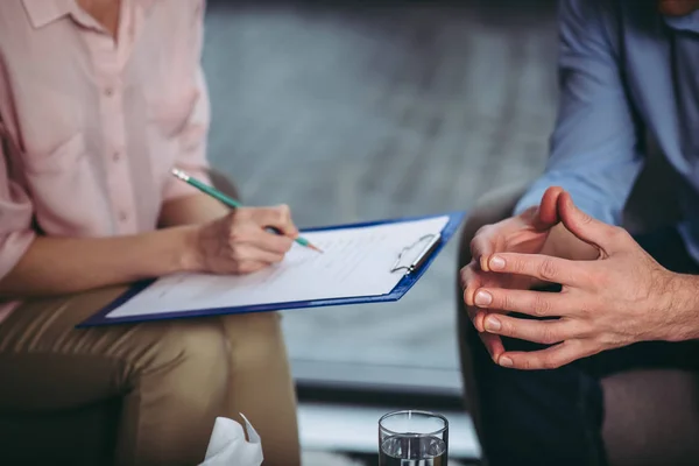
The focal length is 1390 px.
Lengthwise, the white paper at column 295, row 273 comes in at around 1 ft.
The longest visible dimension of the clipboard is 1 ft.
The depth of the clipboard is 4 ft.
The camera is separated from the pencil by 4 ft.
